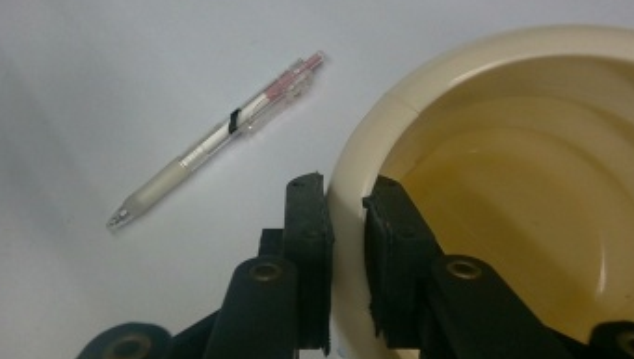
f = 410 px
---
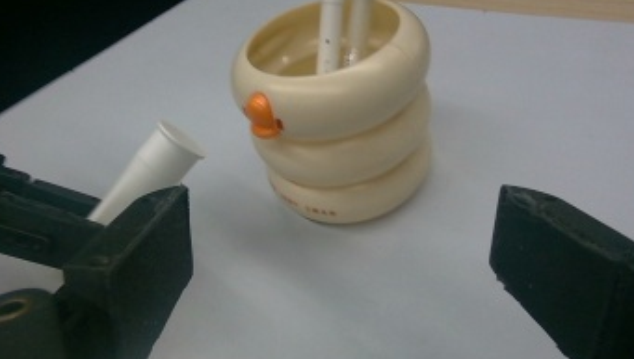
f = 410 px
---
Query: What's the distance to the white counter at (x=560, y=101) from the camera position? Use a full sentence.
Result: The camera is separated from the white counter at (x=560, y=101) by 11 inches.
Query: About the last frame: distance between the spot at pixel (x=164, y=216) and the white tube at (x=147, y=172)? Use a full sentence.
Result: The vector from the spot at pixel (x=164, y=216) to the white tube at (x=147, y=172) has a length of 4 inches.
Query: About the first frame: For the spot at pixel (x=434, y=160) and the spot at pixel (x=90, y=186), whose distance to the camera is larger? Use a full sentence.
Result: From the camera's viewpoint, the farther of the spot at pixel (x=434, y=160) and the spot at pixel (x=90, y=186) is the spot at pixel (x=90, y=186).
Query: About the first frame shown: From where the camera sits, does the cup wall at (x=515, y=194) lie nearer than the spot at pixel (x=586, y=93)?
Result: no
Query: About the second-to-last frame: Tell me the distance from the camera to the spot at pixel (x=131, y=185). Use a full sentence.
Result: The camera is separated from the spot at pixel (x=131, y=185) by 9 inches.
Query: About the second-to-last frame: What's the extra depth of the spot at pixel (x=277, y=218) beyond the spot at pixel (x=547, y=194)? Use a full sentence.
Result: Along the optical axis, the spot at pixel (x=277, y=218) is offset behind the spot at pixel (x=547, y=194) by 2 inches.
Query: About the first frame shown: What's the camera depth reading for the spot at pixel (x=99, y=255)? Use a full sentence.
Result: The spot at pixel (x=99, y=255) sits 9 inches from the camera.
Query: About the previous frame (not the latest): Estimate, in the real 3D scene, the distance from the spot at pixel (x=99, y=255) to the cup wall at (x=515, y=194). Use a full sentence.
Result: As the crow flies, the spot at pixel (x=99, y=255) to the cup wall at (x=515, y=194) is 8 inches.
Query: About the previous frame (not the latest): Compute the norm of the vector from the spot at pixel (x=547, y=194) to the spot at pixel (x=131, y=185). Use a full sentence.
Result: The distance separating the spot at pixel (x=547, y=194) and the spot at pixel (x=131, y=185) is roughly 8 inches.
